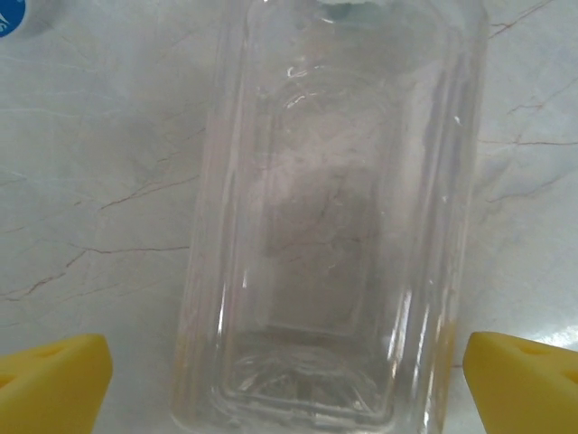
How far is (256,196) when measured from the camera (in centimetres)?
12.3

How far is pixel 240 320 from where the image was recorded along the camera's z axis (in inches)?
4.79

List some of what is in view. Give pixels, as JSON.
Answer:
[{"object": "clear unlabelled bottle", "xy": [334, 208]}]

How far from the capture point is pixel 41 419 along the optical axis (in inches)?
2.67

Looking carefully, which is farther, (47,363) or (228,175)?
(228,175)

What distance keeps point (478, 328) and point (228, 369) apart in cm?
8.4

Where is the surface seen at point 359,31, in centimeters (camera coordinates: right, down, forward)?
(2.6, -6.5, 12.2)

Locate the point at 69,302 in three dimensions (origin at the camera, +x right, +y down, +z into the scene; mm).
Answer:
(-78, 31, 128)

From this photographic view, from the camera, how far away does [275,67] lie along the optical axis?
124 millimetres

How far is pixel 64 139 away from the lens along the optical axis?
131 millimetres

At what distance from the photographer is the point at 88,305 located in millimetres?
128

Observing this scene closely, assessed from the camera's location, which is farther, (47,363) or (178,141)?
(178,141)

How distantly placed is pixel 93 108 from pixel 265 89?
0.211ft

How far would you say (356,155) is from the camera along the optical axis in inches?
4.75

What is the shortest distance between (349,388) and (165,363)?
6.4cm

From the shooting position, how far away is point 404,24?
0.121 metres

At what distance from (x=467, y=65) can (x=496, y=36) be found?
13 millimetres
